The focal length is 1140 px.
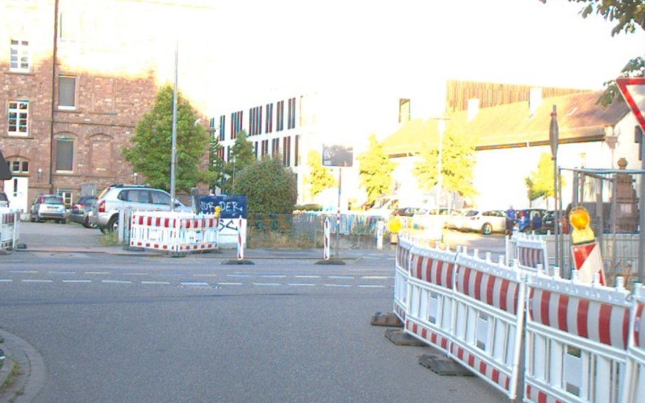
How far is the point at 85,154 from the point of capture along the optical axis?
71555mm

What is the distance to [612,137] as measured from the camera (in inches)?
2618

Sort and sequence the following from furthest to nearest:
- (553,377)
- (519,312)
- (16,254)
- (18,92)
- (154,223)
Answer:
(18,92) > (154,223) > (16,254) > (519,312) > (553,377)

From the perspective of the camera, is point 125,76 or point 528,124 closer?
point 125,76

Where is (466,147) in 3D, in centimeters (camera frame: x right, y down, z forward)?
(930, -336, 7448)

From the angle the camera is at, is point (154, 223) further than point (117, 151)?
No

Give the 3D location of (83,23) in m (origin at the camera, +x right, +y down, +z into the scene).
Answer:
(-15.13, -10.73, 71.48)

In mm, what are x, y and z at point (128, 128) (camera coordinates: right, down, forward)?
(-12393, -4471, 72348)

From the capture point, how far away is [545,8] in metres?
15.9

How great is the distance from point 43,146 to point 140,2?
35.7ft

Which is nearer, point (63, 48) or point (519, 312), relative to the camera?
point (519, 312)

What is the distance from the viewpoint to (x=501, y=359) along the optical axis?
32.0ft

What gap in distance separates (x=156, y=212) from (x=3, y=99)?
110 feet

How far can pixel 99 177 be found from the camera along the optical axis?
236ft

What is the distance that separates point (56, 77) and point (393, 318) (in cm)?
5889

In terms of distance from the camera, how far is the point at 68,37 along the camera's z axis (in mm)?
71304

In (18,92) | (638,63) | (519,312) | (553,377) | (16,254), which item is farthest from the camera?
(18,92)

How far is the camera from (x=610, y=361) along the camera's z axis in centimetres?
751

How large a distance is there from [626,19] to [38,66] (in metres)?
58.5

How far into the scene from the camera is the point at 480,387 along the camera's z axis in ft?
34.9

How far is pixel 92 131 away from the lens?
235 feet

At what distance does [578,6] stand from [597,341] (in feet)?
28.4

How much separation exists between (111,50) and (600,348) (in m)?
67.0
